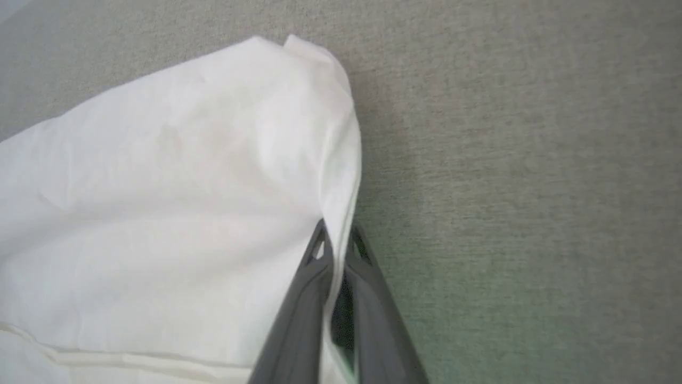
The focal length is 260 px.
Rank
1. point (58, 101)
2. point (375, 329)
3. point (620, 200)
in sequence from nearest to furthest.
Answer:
point (375, 329) < point (620, 200) < point (58, 101)

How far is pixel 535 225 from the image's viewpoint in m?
0.10

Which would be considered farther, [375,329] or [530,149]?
[530,149]

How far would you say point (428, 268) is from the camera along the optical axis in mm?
108

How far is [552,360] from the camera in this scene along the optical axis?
0.09 m

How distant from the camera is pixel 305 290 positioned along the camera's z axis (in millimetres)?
67

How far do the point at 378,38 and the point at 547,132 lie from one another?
8.6 centimetres

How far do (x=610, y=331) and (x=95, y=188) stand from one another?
0.25m

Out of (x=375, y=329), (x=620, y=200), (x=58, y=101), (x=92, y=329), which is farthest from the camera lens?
(x=58, y=101)

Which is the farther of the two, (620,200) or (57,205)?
(57,205)

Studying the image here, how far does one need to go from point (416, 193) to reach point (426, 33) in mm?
76

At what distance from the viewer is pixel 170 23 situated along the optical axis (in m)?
0.18

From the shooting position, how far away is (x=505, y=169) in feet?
0.34

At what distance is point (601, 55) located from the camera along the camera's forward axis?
0.329 feet

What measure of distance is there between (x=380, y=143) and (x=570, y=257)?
8.6 cm

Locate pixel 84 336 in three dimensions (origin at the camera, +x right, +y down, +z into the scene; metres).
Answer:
(-0.143, 0.083, 0.140)

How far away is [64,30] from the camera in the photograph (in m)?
0.22

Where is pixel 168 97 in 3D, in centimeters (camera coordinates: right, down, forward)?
(-9.6, -5.2, 14.6)

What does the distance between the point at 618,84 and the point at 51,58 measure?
38.5 centimetres

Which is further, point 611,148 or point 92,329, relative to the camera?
point 92,329

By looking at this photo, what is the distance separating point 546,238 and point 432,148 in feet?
0.18

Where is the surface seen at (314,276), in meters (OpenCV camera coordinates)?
(-0.007, 0.023, 0.071)

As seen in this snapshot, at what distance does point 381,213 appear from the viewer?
116 millimetres
